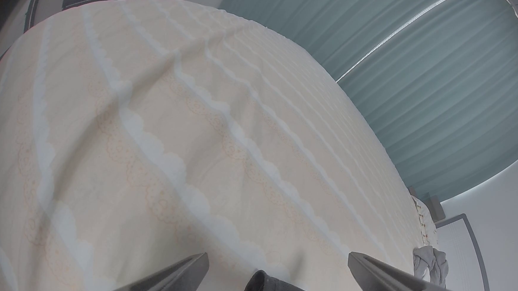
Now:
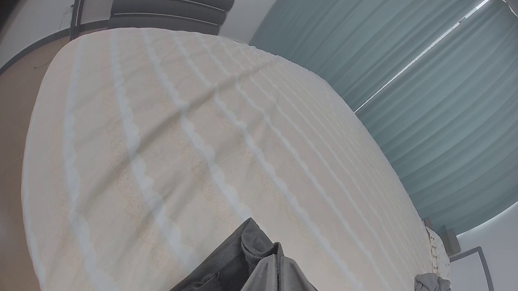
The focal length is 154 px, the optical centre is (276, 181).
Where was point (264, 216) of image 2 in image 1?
[280, 249]
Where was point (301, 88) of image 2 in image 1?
[284, 56]
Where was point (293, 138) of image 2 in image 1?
[290, 118]
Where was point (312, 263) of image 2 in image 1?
[339, 283]
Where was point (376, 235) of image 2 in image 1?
[383, 221]
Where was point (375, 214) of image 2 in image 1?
[378, 197]
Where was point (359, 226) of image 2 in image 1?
[370, 216]
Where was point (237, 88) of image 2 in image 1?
[208, 55]
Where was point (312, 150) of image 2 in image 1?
[313, 132]
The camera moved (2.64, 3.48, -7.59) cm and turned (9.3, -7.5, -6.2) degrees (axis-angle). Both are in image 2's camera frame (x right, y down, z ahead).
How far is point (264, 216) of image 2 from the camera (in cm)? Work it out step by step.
In image 1: (280, 249)
Lens distortion: small
Without the rotation = (280, 249) rotated by (-9.3, 7.5, 6.2) degrees = (292, 283)
Parallax in y = 283 - 216 = 67 px
Pixels from centre = 283 - 181 = 102 px
Depth = (focal length * move down - pixels from centre * move ahead) / parallax = (154 * 3.48 - 102 * (-7.59)) / 67 = (535.92 - (-774.18)) / 67 = 1310.1 / 67 = 19.6 cm
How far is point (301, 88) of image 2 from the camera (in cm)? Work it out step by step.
In image 1: (284, 56)
Lens distortion: too large to triangulate
Depth: about 53.7 cm
